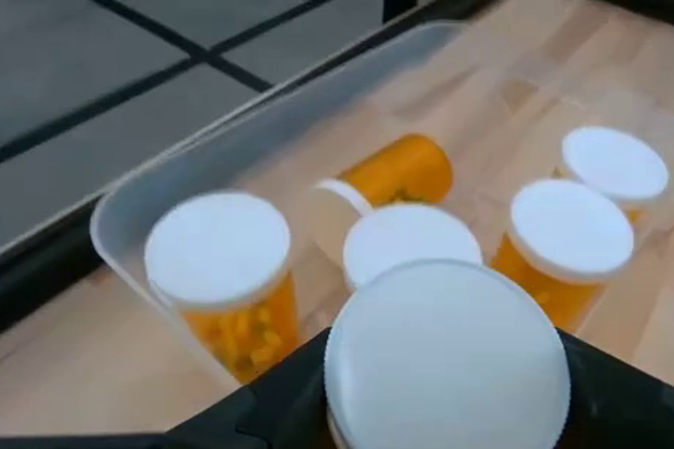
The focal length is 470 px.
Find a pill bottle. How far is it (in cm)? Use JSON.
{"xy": [445, 382], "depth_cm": 8.0}
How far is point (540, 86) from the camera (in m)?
0.357
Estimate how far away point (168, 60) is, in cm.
166.8
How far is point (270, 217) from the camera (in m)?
0.158
